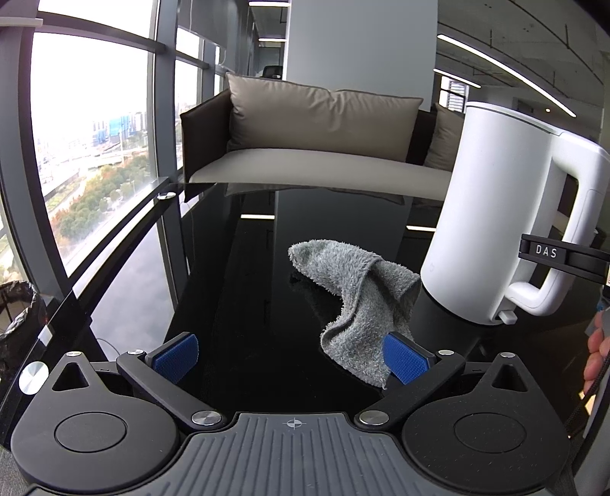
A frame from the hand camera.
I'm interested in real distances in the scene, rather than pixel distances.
Please estimate how far point (489, 78) lies from point (175, 249). 346.9 inches
Report the depth value at point (244, 366). 8.8 inches
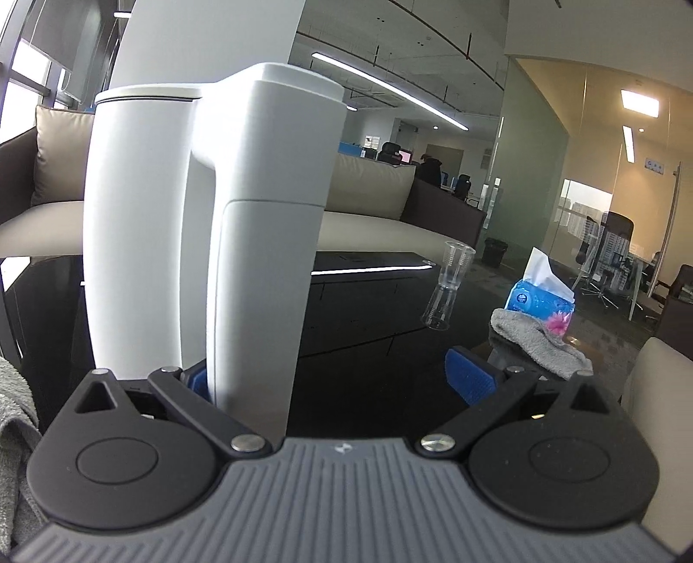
Please estimate how far point (363, 366) lies from point (377, 381). 1.1 inches
Report the depth value at point (563, 167). 148.4 inches
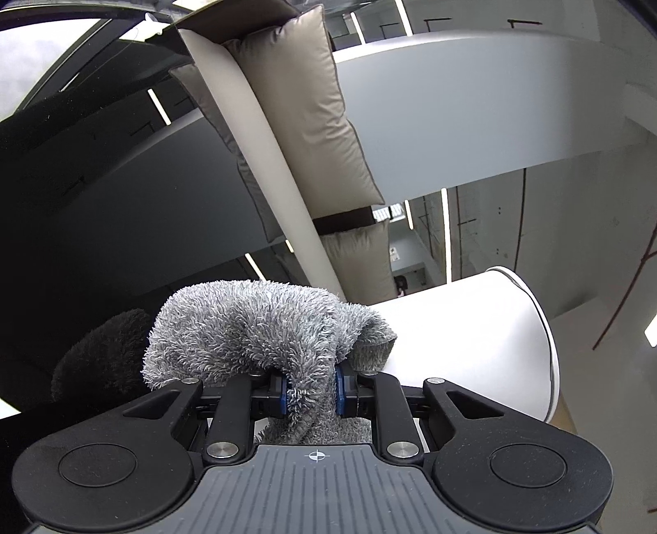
Please estimate how far point (93, 299) lies from point (413, 272). 280.0 inches
Report the depth value at point (74, 433). 2.2 inches
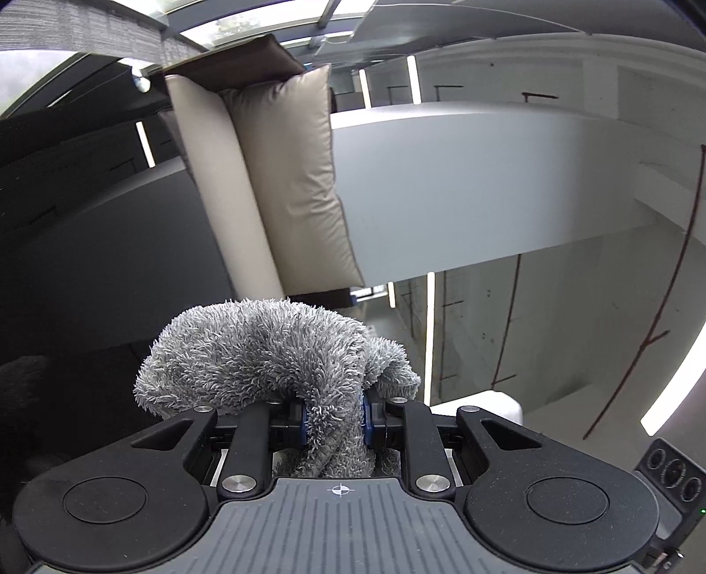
Please estimate how far point (595, 399) lies from point (586, 184). 127.5 inches
Report the depth value at point (586, 184). 70.7 inches
